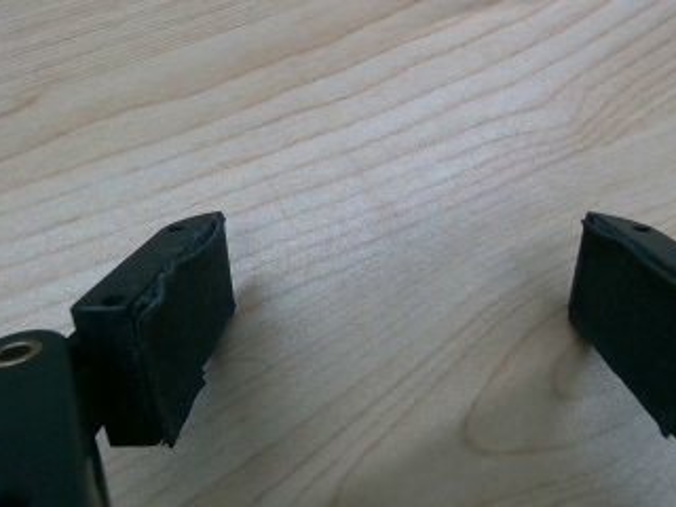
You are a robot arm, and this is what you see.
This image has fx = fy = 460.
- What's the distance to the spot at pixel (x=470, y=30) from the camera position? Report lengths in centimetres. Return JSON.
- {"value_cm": 13.6}
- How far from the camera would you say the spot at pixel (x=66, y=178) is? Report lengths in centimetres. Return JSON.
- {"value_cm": 12.0}
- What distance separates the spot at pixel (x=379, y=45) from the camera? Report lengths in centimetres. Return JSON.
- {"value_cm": 13.5}
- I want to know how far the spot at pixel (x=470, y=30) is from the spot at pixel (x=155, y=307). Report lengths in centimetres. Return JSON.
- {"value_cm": 12.2}
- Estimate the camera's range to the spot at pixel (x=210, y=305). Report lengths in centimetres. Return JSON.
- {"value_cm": 8.4}
